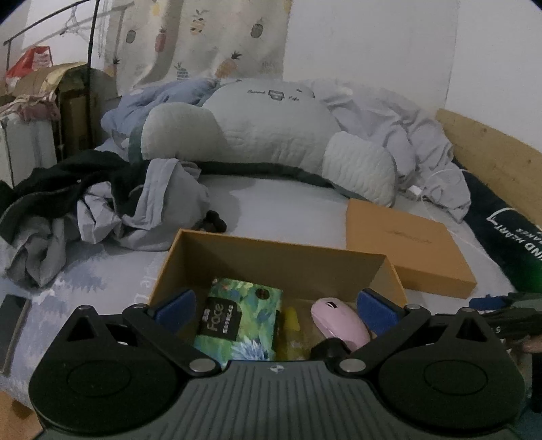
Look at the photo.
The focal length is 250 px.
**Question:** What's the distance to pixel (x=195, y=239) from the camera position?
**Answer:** approx. 32.1 cm

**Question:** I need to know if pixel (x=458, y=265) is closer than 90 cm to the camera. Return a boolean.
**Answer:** true

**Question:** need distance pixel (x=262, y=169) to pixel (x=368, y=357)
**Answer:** approx. 73.3 cm

